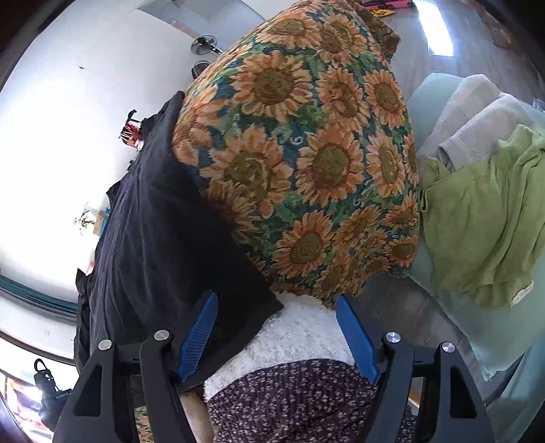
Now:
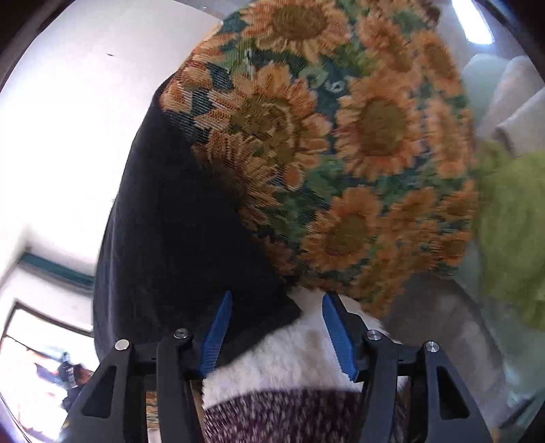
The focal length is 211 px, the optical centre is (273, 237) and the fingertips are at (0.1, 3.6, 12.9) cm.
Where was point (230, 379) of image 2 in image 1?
[227, 369]
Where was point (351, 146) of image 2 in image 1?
[307, 183]
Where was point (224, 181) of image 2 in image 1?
[220, 214]
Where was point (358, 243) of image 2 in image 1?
[317, 253]
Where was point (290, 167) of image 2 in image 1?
[264, 202]
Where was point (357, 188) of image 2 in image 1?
[313, 213]
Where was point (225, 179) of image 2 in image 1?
[220, 213]
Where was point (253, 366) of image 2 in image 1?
[244, 354]
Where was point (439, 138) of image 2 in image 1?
[378, 167]
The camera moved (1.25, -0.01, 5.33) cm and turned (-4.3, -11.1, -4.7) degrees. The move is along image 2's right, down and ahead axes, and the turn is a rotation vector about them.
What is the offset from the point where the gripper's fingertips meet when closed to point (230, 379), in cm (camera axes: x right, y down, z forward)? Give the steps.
Same point in image 1: (227, 369)
Lens distortion: too large to triangulate
Depth by eye ~ 12.5 cm
Right of the camera ~ -3.1 cm
Down from the camera ~ 10.2 cm
Offset = (right, down, depth) - fingertips = (-3.1, 10.2, 12.5) - (0.1, 3.6, 12.9) = (-3.2, 6.6, -0.4) cm
Would closing now pinch that exact spot? no
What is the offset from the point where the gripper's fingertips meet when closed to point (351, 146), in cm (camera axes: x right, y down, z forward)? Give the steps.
Same point in image 1: (307, 183)
Lens distortion: too large to triangulate
Depth by eye ~ 11.8 cm
Right of the camera ~ 5.0 cm
Down from the camera ~ -5.8 cm
Offset = (right, down, depth) - fingertips = (5.0, -5.8, 11.8) - (0.1, 3.6, 12.9) = (4.9, -9.4, -1.1) cm
Would closing now pinch that exact spot? no
